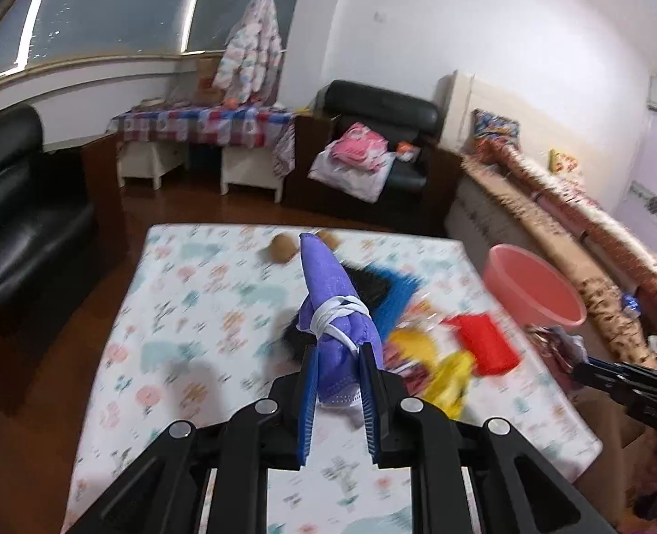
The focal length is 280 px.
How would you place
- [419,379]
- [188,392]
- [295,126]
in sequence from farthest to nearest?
[295,126] → [419,379] → [188,392]

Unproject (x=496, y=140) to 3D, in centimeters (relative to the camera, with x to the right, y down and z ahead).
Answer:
(109.0, -85.3, 150.7)

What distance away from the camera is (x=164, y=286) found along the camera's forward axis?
294 millimetres

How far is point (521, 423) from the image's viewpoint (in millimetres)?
214

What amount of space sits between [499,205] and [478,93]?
1190 mm

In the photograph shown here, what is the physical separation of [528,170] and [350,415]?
4.954 ft

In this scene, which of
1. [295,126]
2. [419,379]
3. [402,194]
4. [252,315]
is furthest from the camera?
[402,194]

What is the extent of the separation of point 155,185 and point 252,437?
2008 millimetres

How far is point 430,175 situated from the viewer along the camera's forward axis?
1382 mm

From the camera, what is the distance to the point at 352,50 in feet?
5.27

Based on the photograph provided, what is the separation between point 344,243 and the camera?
0.43 metres

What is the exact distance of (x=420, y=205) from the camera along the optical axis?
1.47 m

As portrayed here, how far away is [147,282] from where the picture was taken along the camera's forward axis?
29.0 cm

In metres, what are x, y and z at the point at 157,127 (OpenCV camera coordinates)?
(-1.037, -0.856, 1.344)

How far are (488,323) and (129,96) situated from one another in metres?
2.31

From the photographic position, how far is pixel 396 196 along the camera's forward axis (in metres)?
1.46

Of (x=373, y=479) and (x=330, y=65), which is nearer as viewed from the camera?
(x=373, y=479)

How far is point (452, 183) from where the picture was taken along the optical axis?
138.9 centimetres

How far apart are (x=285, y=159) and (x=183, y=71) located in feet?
4.99

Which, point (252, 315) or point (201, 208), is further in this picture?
point (201, 208)

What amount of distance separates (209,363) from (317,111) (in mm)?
1764

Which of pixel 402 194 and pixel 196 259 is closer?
pixel 196 259

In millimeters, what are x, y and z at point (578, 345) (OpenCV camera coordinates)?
(217, 65, 168)
